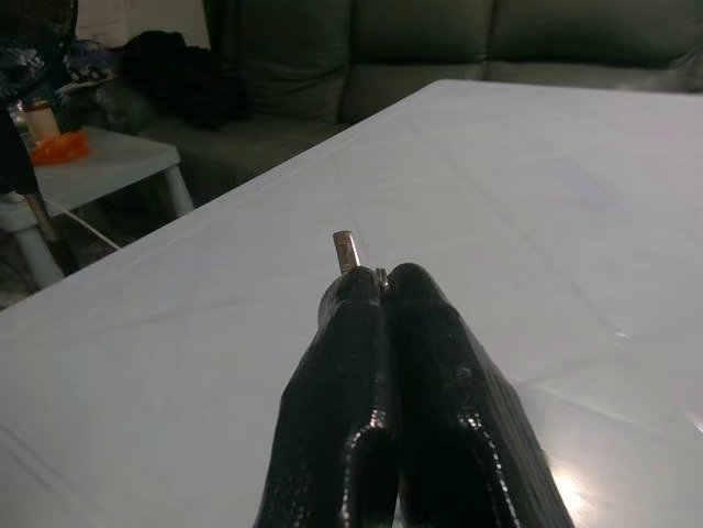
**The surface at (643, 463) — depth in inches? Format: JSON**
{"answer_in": 6.7}

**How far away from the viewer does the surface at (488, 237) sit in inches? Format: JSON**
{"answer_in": 12.4}

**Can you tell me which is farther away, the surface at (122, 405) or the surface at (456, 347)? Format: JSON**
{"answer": "surface at (122, 405)"}

